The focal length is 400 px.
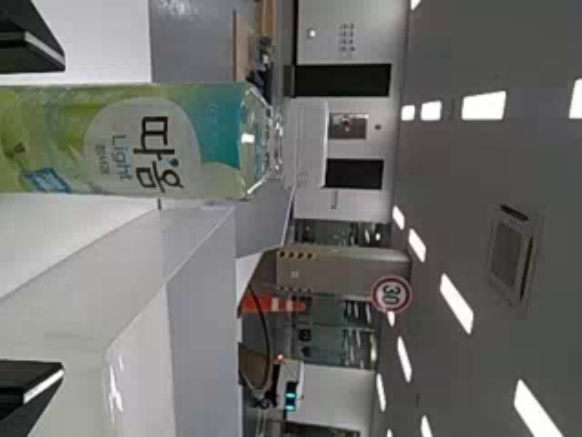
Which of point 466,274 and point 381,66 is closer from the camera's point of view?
point 466,274

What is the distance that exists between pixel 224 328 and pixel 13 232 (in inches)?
11.15

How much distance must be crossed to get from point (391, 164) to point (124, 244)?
22.623 feet

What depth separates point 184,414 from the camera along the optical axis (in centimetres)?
49.3

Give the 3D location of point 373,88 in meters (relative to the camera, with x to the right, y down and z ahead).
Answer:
(1.355, -2.159, 6.645)

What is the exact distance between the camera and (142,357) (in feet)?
1.307

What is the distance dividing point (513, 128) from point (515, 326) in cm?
160.6

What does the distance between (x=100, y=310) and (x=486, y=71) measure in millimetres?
4411

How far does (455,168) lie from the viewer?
452.0 centimetres

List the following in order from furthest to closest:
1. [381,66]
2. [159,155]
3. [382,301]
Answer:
[381,66]
[382,301]
[159,155]

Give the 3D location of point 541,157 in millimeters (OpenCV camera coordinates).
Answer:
(1814, -446, 3024)

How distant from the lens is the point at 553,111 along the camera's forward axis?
289.3cm

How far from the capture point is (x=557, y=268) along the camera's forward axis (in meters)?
2.811

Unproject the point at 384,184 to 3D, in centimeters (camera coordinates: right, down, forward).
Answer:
(159.0, -58.0, 693.3)

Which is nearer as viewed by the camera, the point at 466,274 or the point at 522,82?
the point at 522,82

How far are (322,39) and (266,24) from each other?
94.71 inches

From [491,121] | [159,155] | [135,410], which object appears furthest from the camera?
[491,121]

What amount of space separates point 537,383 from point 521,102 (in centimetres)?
213.1

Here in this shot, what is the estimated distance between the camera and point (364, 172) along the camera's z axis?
6.949 m

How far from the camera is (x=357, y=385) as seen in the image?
6797 mm

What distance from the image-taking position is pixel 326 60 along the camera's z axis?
6.640 metres

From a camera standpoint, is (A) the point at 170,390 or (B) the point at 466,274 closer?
(A) the point at 170,390

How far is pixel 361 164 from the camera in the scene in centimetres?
693.4
